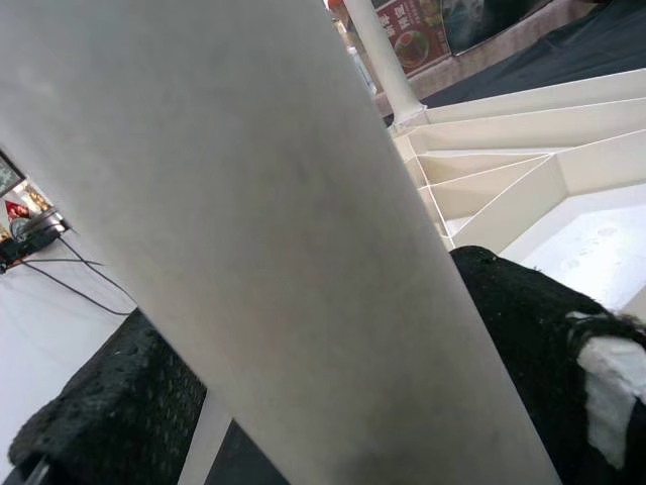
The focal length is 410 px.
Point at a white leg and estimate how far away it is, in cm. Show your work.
Pixel: (304, 254)
Opposite edges: (142, 311), (409, 177)
Size in pixels = √((409 − 142)² + (311 − 177)²) = 299 px
Real size ≈ 4.3 cm
Distance from the camera = focal length × real size / size in pixels = 410 × 4.3 / 299 = 5.9 cm
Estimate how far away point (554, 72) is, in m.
0.508
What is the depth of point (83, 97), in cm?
5.5
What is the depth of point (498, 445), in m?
0.060
